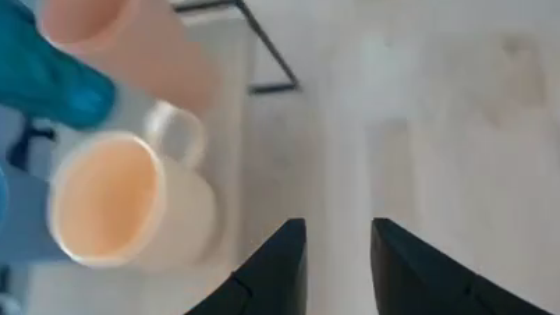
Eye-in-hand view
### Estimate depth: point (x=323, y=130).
That's 52 cm.

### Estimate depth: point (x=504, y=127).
That's 45 cm.

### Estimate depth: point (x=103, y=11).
That's 31 cm.

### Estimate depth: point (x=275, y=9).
That's 59 cm.

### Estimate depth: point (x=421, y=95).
That's 49 cm.

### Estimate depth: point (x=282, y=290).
That's 7 cm.

